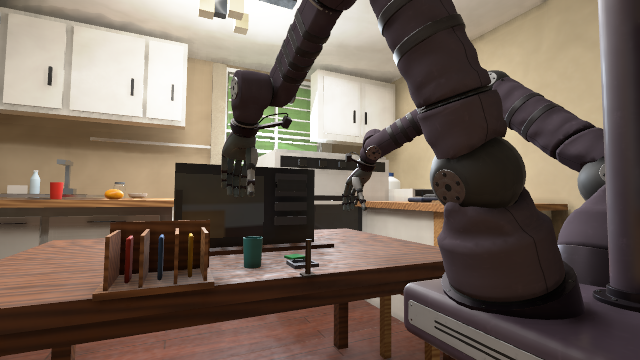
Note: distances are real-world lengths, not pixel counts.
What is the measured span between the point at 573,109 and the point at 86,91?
4.258 metres

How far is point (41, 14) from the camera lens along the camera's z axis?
114.89 inches

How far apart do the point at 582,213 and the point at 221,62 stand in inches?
162.13

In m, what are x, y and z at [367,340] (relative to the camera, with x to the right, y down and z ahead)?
(0.321, 1.086, 2.066)

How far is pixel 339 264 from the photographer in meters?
0.994

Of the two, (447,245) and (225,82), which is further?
(225,82)

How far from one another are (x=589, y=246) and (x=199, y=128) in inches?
153.78

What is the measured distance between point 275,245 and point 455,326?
3.034 ft

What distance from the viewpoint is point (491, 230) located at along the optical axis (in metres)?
0.372

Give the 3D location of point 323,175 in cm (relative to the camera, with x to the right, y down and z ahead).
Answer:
(3.2, -4.1, 280.5)

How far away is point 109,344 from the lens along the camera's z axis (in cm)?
197.5

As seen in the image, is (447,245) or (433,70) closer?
(433,70)

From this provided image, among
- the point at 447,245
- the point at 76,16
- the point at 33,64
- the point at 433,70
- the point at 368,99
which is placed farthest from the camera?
the point at 368,99

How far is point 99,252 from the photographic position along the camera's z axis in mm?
1158

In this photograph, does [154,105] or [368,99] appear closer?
[154,105]

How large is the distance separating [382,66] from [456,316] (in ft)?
13.193

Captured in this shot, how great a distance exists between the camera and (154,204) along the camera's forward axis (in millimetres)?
2285

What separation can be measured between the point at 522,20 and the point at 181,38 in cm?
342.8

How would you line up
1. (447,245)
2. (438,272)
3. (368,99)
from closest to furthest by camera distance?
(447,245) → (438,272) → (368,99)

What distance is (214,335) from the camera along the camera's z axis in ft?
6.945

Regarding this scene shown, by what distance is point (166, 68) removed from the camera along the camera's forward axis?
3177mm

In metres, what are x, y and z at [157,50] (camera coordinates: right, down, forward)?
(-1.676, -1.336, 3.149)

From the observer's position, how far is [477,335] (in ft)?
1.225
